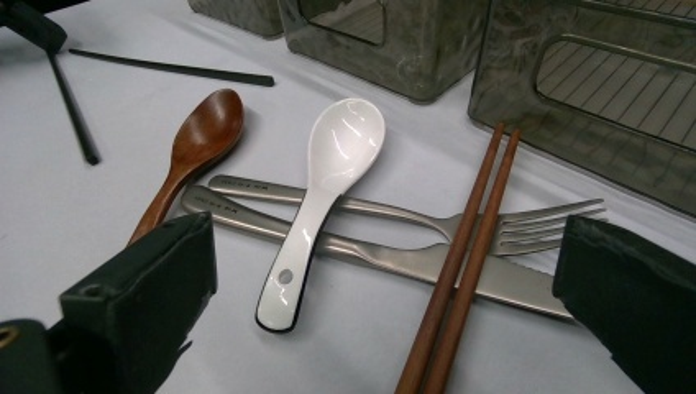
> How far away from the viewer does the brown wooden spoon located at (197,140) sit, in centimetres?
about 21.3 centimetres
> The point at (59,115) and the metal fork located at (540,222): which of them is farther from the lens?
the point at (59,115)
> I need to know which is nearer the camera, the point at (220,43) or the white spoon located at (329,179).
the white spoon located at (329,179)
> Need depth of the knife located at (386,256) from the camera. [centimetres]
about 15.6 centimetres
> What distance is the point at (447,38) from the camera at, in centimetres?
about 21.2 centimetres
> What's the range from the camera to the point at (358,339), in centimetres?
about 13.8 centimetres
